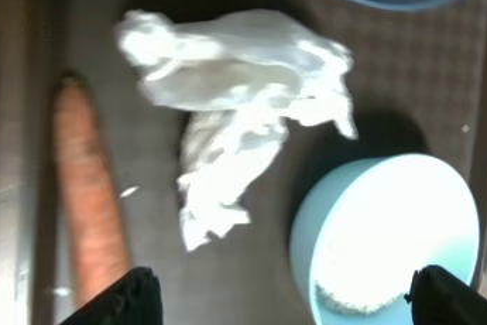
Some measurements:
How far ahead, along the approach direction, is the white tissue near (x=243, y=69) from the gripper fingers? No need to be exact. 0.11 m forward.
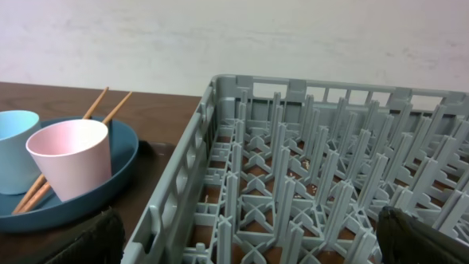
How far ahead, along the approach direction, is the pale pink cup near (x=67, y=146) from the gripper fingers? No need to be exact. 0.20 m forward.
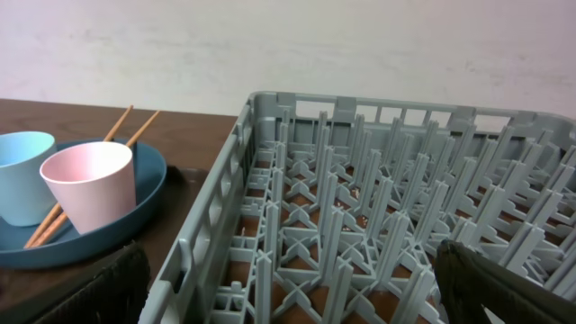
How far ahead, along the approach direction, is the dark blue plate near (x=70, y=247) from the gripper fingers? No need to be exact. 0.12 m forward.
